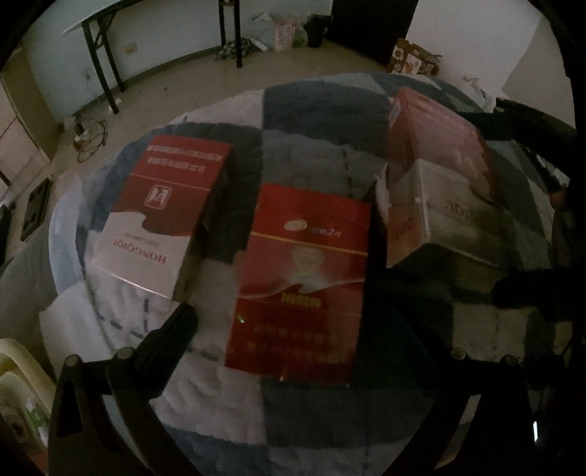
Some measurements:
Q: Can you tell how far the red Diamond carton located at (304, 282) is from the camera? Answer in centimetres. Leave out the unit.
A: 9.2
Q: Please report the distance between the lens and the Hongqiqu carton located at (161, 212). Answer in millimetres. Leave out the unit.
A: 96
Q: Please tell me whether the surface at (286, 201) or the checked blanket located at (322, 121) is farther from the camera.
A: checked blanket located at (322, 121)
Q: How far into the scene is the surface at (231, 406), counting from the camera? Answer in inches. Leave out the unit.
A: 3.5
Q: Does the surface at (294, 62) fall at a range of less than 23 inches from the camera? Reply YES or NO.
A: NO
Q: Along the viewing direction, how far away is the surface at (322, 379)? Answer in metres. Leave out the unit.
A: 0.080
